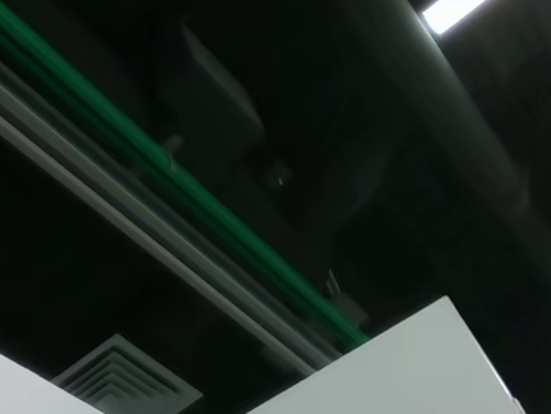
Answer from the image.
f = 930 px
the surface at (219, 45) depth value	2.75 m
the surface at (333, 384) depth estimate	1.17 m
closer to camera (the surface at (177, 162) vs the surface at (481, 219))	the surface at (177, 162)
